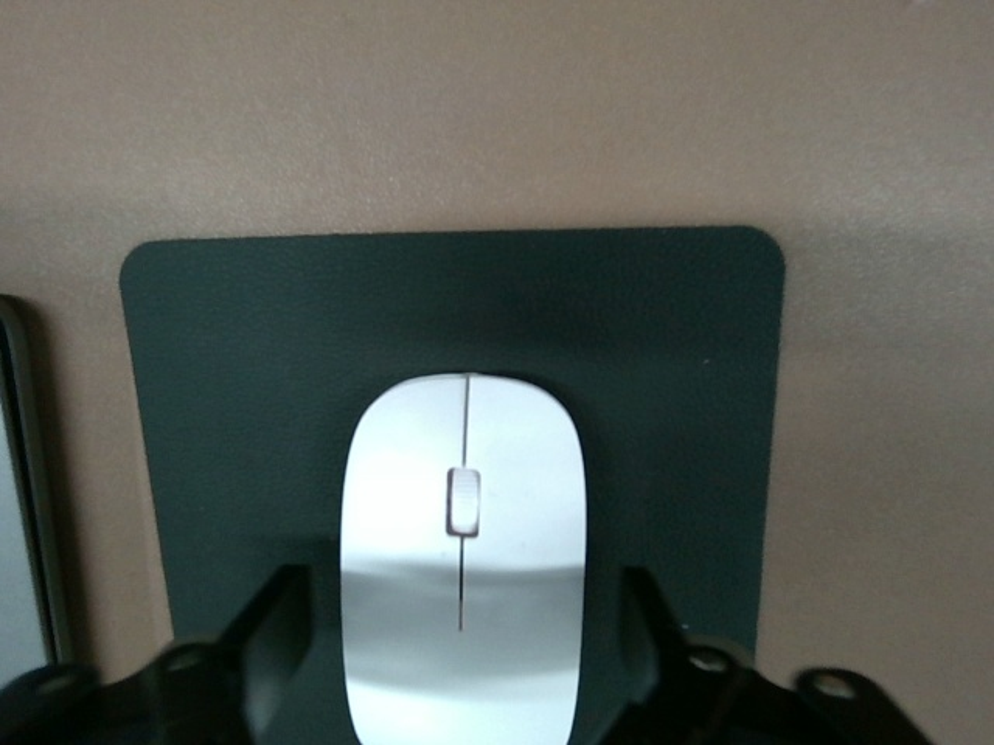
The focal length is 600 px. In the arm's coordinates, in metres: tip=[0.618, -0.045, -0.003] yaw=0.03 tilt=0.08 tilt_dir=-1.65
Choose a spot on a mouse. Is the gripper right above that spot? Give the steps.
Mouse: at (463, 536)
Where the gripper would land: (464, 606)
Gap right in the picture ≈ 0.003 m
Gap up in the picture ≈ 0.029 m
Picture right, in the arm's axes = (cos(yaw), sin(yaw)) = (cos(0.03), sin(0.03)) = (1.000, 0.030)
Picture up, in the arm's axes = (-sin(yaw), cos(yaw)) = (-0.030, 1.000)
Move = gap right × picture right + gap up × picture up = 0.003 × (1.000, 0.030) + 0.029 × (-0.030, 1.000) = (0.002, 0.029) m
New position = tip + move = (0.618, -0.045) + (0.002, 0.029) = (0.620, -0.016) m
Length of the move = √(0.002² + 0.029²) = 0.029 m
Lined up (within 0.02 m)? 0.029 ≥ 0.02, so no
